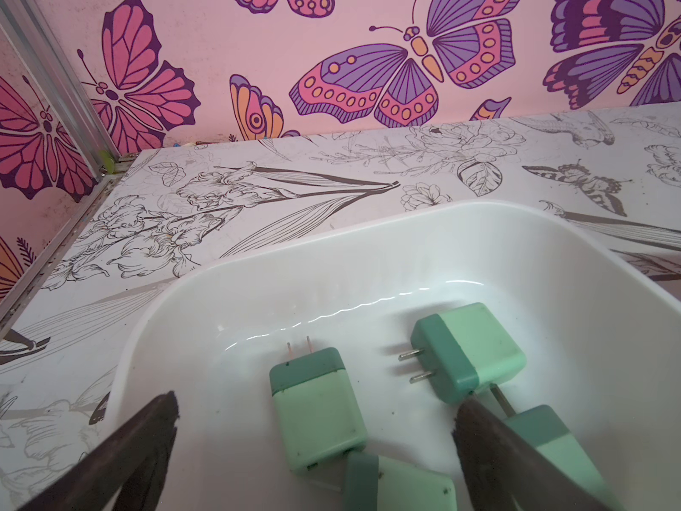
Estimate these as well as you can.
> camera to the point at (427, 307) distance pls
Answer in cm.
roughly 21.2 cm
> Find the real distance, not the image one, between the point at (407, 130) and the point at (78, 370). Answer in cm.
roughly 42.5 cm
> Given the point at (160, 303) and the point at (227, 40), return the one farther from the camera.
the point at (227, 40)
